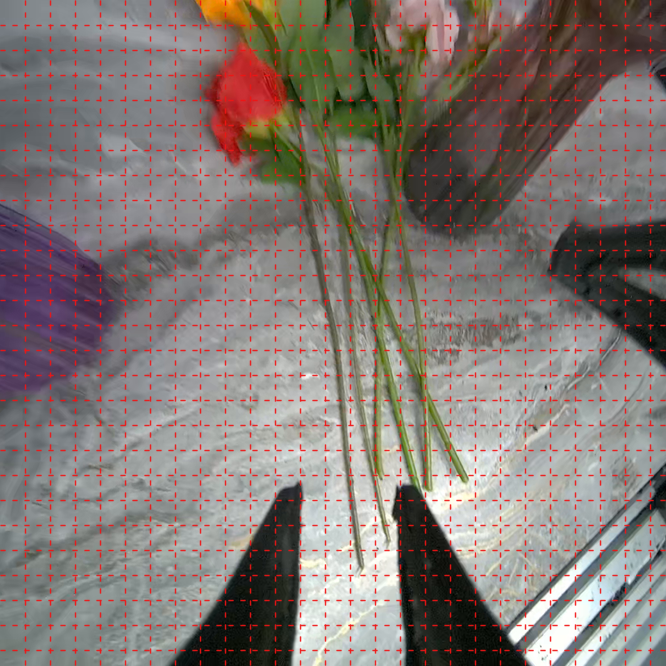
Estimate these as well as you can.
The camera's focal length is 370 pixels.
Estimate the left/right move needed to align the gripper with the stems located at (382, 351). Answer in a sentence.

I need to move sideways to line up with the stems located at (382, 351), and the move is 3.0 cm right.

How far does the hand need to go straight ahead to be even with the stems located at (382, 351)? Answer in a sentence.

Only counting the approach direction, the stems located at (382, 351) are forward of the fingertip plane by 21.5 cm.

